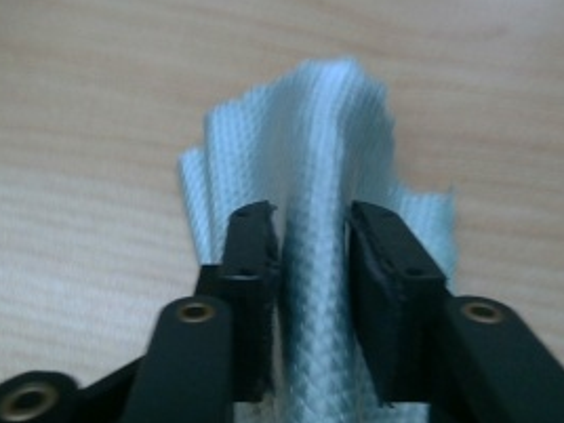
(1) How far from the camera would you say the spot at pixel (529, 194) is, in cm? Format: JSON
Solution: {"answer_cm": 16.2}
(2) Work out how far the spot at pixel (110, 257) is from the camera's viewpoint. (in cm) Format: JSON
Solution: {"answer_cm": 14.4}
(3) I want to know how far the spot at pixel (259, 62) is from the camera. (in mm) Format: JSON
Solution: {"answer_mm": 189}
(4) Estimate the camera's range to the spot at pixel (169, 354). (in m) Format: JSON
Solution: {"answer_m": 0.060}
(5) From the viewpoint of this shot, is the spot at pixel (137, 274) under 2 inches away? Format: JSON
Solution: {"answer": false}
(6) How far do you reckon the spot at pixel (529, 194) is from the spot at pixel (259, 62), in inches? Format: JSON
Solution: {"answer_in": 4.5}
